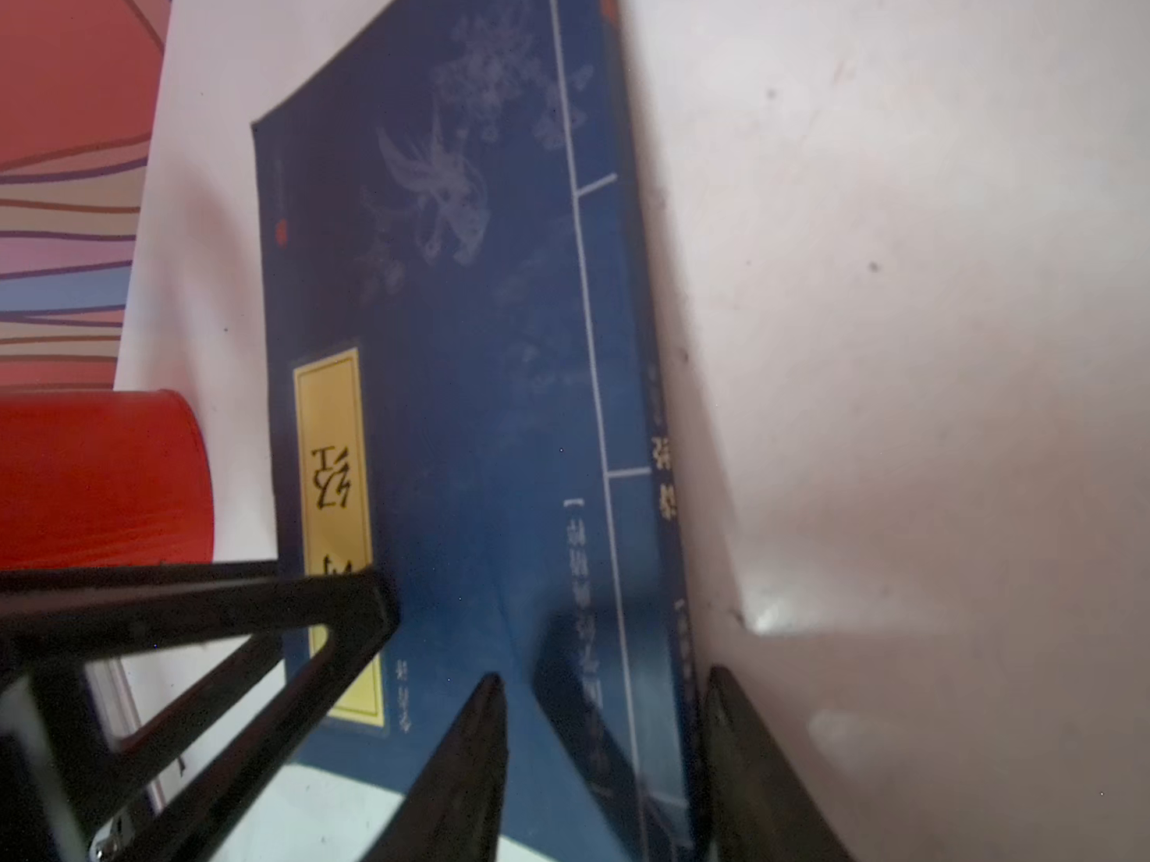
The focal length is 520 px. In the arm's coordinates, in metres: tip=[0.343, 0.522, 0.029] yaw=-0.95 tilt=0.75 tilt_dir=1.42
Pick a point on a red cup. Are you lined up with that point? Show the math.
Red cup: at (46, 486)
Going straight down, the gripper lands at: (627, 692)
Offset right in the image: about -0.225 m
Offset up in the image: about 0.024 m
Image right, in the arm's axes = (cos(yaw), sin(yaw)) = (cos(-0.95), sin(-0.95)) = (0.582, -0.813)
Image up, in the arm's axes = (-sin(yaw), cos(yaw)) = (0.813, 0.582)
Move = offset right * image right + offset up * image up = -0.225 * (0.582, -0.813) + 0.024 * (0.813, 0.582) = (-0.111, 0.197) m
New position = tip + move = (0.343, 0.522) + (-0.111, 0.197) = (0.232, 0.719) m
Distance to move = sqrt((-0.111)^2 + 0.197^2) = 0.226 m
Lined up (within 0.02 m)? 0.226 >= 0.02, so no
